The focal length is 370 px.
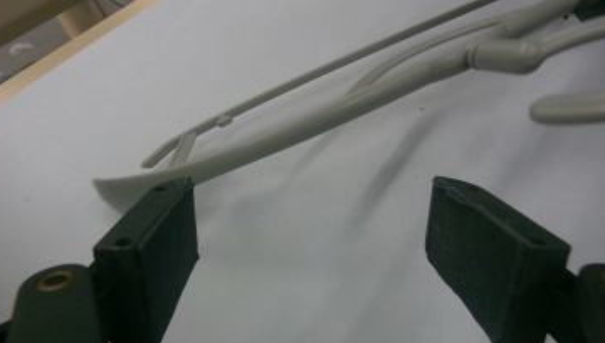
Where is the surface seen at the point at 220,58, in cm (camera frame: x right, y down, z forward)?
(-7.7, -10.6, 33.9)

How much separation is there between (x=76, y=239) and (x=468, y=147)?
25.2cm

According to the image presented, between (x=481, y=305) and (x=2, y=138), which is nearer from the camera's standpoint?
(x=481, y=305)

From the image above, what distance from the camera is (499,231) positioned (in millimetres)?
77

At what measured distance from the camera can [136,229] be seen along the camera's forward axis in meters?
0.073

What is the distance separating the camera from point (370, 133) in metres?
0.247

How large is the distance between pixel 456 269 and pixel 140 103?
0.973ft

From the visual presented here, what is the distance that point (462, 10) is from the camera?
1.020 feet

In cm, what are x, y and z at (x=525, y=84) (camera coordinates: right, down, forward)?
(15.2, -5.9, 25.7)

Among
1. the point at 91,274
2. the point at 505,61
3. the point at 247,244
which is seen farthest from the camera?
the point at 247,244

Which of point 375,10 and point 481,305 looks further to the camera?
point 375,10

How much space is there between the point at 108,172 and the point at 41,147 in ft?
0.284

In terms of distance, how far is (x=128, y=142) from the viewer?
281 millimetres

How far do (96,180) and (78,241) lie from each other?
0.046 meters

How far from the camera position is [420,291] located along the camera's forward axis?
0.175 m

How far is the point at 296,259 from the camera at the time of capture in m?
0.195

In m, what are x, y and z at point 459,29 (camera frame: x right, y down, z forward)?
(0.124, -0.112, 0.295)

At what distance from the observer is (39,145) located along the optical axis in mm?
296

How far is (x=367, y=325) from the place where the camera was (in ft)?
0.551

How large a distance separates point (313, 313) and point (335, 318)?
11 millimetres

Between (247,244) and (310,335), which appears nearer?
(310,335)

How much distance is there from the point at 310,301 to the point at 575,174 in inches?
6.32

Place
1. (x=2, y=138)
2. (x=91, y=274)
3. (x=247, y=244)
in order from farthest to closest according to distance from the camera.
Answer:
(x=2, y=138) > (x=247, y=244) > (x=91, y=274)
